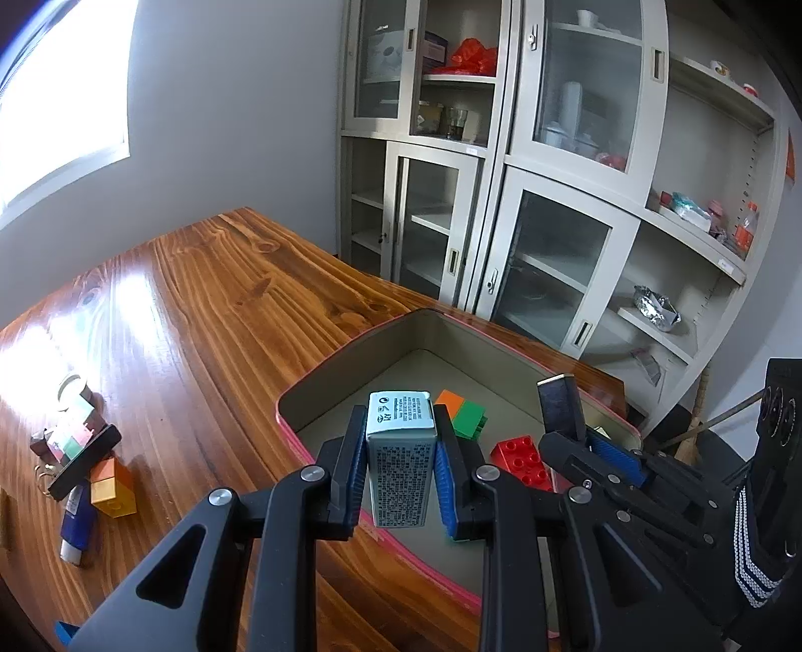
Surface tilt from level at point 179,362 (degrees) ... 0
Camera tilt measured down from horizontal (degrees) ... 39
